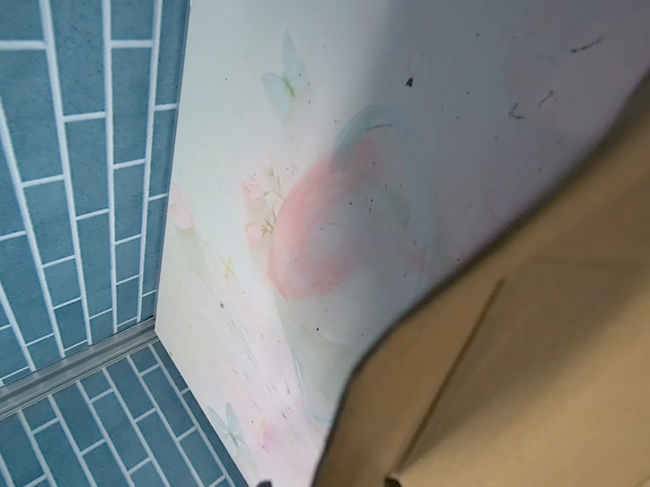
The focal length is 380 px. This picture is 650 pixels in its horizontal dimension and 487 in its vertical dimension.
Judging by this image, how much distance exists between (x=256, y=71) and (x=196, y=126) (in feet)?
0.350

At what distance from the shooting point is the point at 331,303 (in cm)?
29.7

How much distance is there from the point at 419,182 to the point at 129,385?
644 millimetres

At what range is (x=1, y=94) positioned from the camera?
301 mm

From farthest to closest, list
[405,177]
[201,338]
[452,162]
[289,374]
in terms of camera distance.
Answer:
1. [201,338]
2. [289,374]
3. [405,177]
4. [452,162]

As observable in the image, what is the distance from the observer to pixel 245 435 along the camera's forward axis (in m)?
0.510

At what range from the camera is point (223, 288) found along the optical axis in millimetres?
423

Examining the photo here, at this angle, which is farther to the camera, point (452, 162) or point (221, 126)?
point (221, 126)

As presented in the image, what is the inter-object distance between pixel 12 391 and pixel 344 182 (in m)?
0.624

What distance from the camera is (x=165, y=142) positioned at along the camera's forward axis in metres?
0.441

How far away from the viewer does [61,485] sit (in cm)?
53.1

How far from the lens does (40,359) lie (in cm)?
57.7

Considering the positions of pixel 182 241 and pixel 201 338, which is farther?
pixel 201 338

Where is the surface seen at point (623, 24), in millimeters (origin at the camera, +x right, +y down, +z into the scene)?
(103, -70, 140)

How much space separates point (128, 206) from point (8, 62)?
201 millimetres

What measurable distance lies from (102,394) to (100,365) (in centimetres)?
4.7

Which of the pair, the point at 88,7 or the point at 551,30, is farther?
the point at 88,7

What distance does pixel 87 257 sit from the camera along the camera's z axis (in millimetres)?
489

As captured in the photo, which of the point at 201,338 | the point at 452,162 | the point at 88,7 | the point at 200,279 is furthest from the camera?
the point at 201,338

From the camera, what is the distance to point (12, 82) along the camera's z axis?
0.301 metres

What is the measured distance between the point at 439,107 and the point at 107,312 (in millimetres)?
603

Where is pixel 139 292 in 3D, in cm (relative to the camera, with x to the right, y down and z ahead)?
(-30.5, 7.8, 62.5)

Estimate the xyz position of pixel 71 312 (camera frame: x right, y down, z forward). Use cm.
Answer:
(-36.5, 9.6, 54.6)
